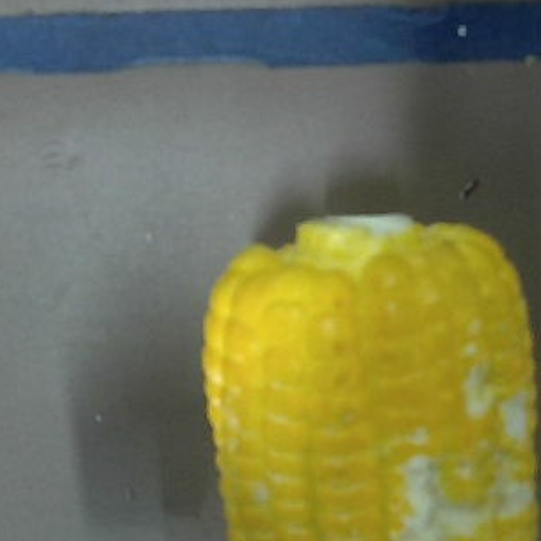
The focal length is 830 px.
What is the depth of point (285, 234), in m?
0.15
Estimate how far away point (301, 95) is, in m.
0.15
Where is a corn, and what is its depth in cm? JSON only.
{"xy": [371, 385], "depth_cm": 11.3}
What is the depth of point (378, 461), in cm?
11.4
